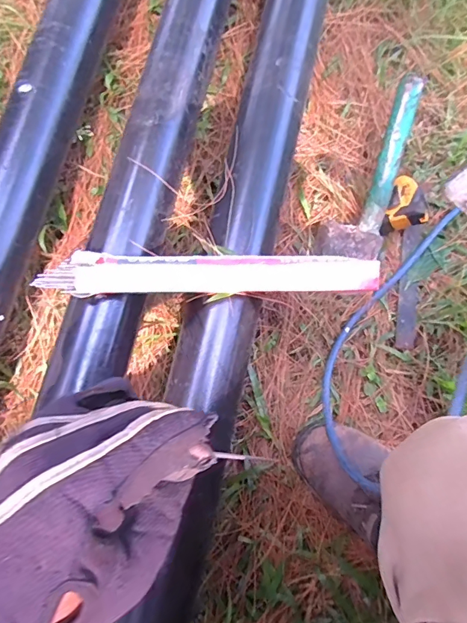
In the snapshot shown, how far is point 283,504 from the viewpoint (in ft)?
1.905

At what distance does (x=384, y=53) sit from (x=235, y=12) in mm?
266

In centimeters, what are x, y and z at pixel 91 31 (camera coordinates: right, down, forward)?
(-19.1, -37.8, 57.6)

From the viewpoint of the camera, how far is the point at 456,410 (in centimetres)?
40.5

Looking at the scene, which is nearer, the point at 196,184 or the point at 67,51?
the point at 67,51

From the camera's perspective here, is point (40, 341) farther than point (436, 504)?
Yes

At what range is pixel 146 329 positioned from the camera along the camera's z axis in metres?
0.630

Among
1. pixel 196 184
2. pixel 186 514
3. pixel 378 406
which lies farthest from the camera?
pixel 196 184

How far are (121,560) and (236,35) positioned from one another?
2.632ft

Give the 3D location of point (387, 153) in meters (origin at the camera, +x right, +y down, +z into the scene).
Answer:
(0.217, -0.221, 0.599)

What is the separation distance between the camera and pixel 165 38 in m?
0.551

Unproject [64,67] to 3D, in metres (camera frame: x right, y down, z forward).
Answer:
(-0.219, -0.316, 0.554)

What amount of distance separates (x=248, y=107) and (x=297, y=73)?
0.268 ft

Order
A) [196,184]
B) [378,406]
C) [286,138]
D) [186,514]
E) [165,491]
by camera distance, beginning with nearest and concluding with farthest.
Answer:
[165,491], [186,514], [286,138], [378,406], [196,184]

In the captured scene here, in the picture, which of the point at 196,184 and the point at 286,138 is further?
the point at 196,184

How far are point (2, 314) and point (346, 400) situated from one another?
1.541 feet

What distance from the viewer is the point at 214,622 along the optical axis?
53.7cm

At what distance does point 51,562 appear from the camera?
167 mm

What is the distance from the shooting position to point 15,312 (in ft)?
2.132

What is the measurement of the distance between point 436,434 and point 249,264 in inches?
10.74

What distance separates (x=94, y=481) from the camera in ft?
0.582

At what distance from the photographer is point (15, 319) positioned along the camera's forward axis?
646 millimetres

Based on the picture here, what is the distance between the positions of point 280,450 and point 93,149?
0.541 metres
